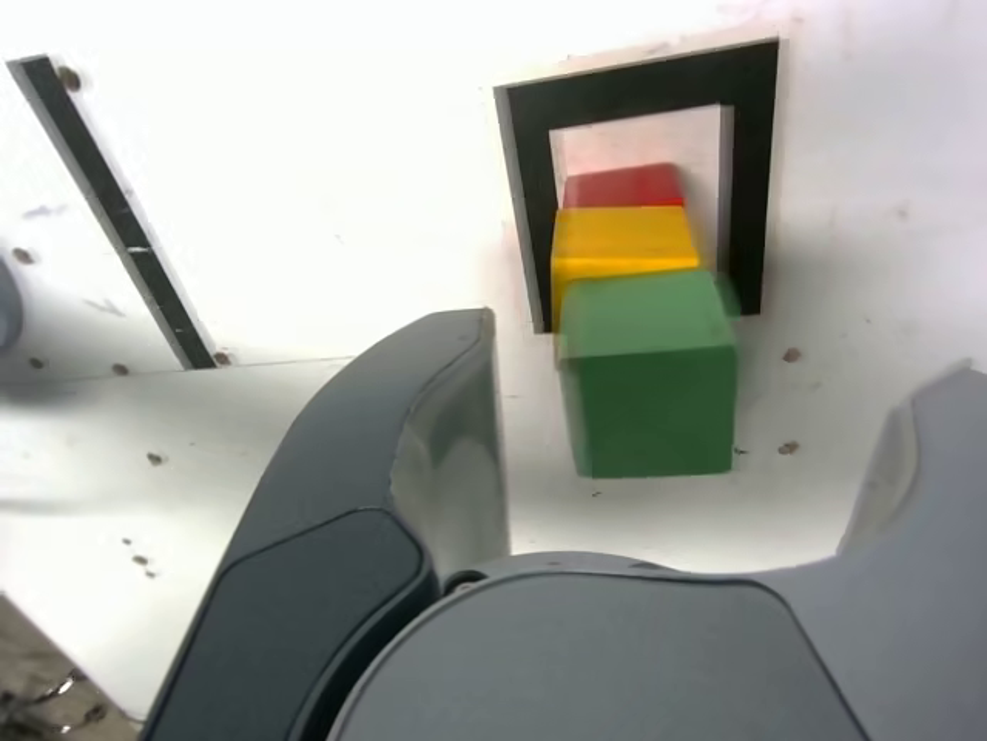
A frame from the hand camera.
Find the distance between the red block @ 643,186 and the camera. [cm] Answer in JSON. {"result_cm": 21.2}
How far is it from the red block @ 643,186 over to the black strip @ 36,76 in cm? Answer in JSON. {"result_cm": 24.3}
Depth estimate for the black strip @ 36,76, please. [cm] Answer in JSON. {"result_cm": 23.9}
